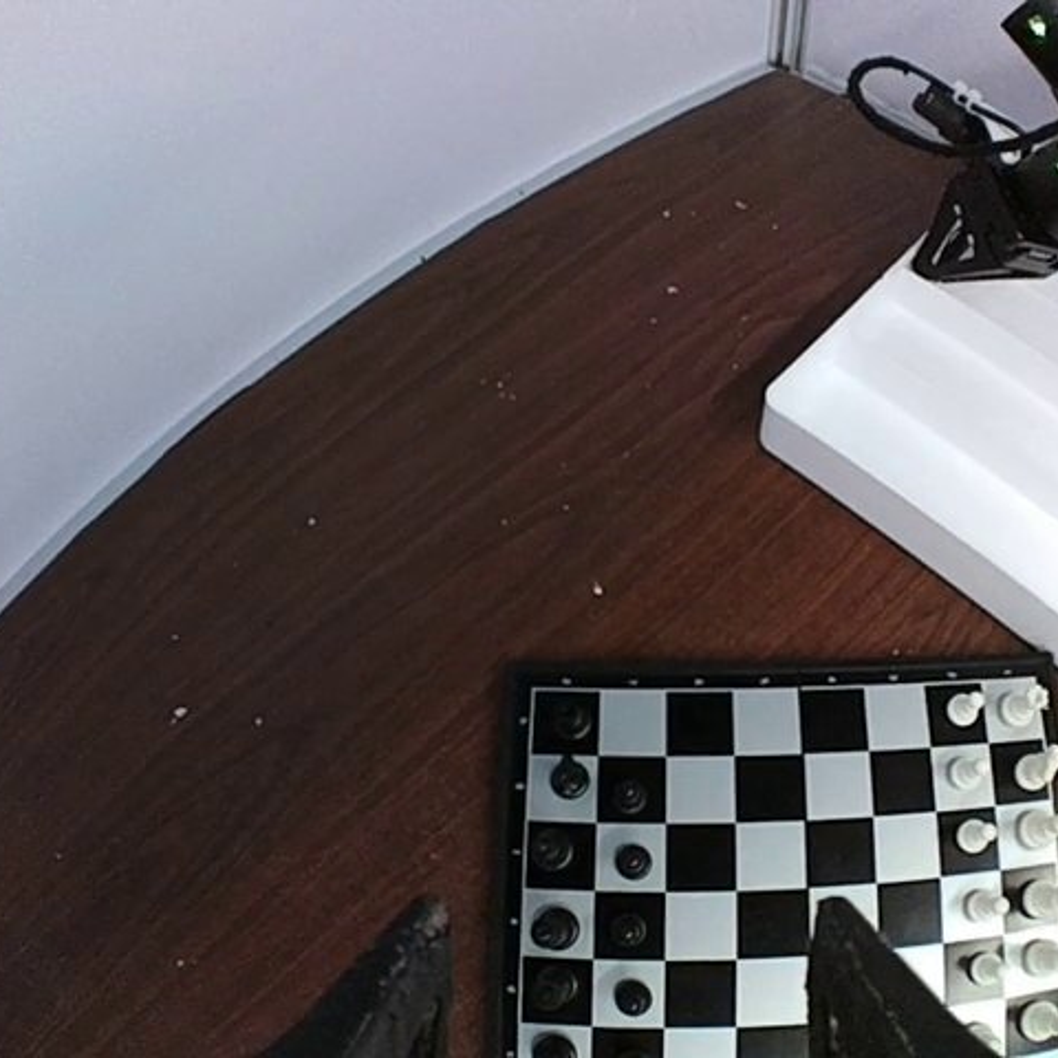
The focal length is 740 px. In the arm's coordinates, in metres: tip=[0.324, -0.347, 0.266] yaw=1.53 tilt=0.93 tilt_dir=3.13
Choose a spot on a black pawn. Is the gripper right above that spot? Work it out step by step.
Black pawn: at (631, 992)
Spot straight below the gripper: (653, 928)
Error right in the picture ≈ -0.010 m
Error up in the picture ≈ -0.030 m
Picture right, in the arm's axes = (cos(yaw), sin(yaw)) = (cos(1.53), sin(1.53)) = (0.041, 0.999)
Picture up, in the arm's axes = (-sin(yaw), cos(yaw)) = (-0.999, 0.041)
Move = error right * picture right + error up * picture up = -0.010 * (0.041, 0.999) + (-0.030) * (-0.999, 0.041) = (0.030, -0.011) m
New position = tip + move = (0.324, -0.347) + (0.030, -0.011) = (0.354, -0.358) m
Distance to move = sqrt(0.030^2 + (-0.011)^2) = 0.032 m
Lined up (within 0.02 m)? 0.032 >= 0.02, so no
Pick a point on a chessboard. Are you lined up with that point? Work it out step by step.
Chessboard: at (688, 810)
Spot straight below the gripper: (653, 928)
Error right in the picture ≈ 0.016 m
Error up in the picture ≈ 0.054 m
Picture right, in the arm's axes = (cos(yaw), sin(yaw)) = (cos(1.53), sin(1.53)) = (0.041, 0.999)
Picture up, in the arm's axes = (-sin(yaw), cos(yaw)) = (-0.999, 0.041)
Move = error right * picture right + error up * picture up = 0.016 * (0.041, 0.999) + 0.054 * (-0.999, 0.041) = (-0.053, 0.018) m
New position = tip + move = (0.324, -0.347) + (-0.053, 0.018) = (0.271, -0.329) m
Distance to move = sqrt((-0.053)^2 + 0.018^2) = 0.056 m
Lined up (within 0.02 m)? 0.056 >= 0.02, so no
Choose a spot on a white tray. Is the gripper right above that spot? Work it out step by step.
White tray: at (1028, 430)
Spot straight below the gripper: (653, 928)
Error right in the picture ≈ 0.242 m
Error up in the picture ≈ 0.273 m
Picture right, in the arm's axes = (cos(yaw), sin(yaw)) = (cos(1.53), sin(1.53)) = (0.041, 0.999)
Picture up, in the arm's axes = (-sin(yaw), cos(yaw)) = (-0.999, 0.041)
Move = error right * picture right + error up * picture up = 0.242 * (0.041, 0.999) + 0.273 * (-0.999, 0.041) = (-0.263, 0.253) m
New position = tip + move = (0.324, -0.347) + (-0.263, 0.253) = (0.061, -0.094) m
Distance to move = sqrt((-0.263)^2 + 0.253^2) = 0.365 m
Lined up (within 0.02 m)? 0.365 >= 0.02, so no
